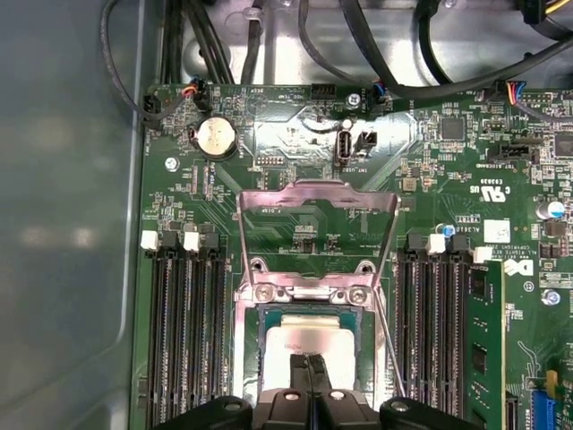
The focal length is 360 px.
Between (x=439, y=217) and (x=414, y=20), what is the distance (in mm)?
115

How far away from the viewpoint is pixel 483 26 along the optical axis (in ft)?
0.655

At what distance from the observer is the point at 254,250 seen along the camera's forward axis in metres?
0.182

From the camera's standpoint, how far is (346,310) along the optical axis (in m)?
0.175

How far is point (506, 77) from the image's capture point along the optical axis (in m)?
0.174

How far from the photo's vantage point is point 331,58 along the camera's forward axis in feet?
0.661

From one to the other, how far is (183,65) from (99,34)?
63 mm

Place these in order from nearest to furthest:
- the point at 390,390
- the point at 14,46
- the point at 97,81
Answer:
the point at 14,46 → the point at 97,81 → the point at 390,390

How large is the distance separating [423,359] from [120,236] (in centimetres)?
16.1

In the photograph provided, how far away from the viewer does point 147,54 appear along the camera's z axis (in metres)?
0.192

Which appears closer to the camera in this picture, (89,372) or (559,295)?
(89,372)

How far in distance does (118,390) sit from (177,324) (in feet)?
0.137

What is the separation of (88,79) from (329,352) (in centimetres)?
15.9

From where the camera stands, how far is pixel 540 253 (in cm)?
17.8

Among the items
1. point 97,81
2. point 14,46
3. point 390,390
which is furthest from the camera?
point 390,390

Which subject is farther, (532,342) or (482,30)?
(482,30)

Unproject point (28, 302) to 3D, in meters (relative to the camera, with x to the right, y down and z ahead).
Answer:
(-0.083, 0.027, 0.113)

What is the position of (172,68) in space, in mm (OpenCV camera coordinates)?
(-67, -88, 205)

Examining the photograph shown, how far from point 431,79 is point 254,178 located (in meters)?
0.114

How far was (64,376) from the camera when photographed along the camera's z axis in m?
0.133

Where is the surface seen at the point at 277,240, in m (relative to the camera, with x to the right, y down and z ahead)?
(-0.005, 0.011, 0.182)

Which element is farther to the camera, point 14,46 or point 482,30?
point 482,30

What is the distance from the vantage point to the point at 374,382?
175 mm
